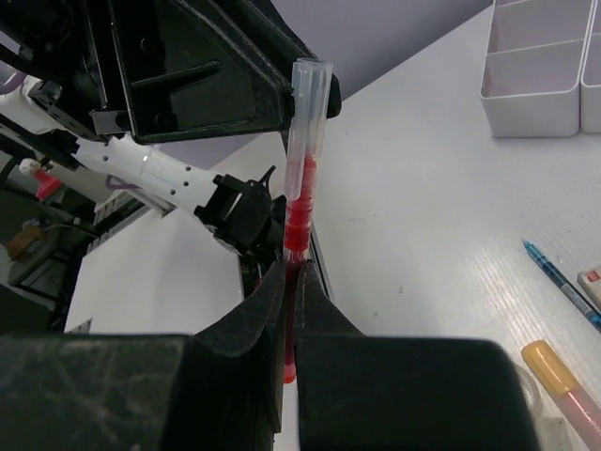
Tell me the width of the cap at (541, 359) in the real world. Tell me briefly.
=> About 23 mm, judging by the image.
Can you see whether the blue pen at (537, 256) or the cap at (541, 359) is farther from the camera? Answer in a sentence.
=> It's the blue pen.
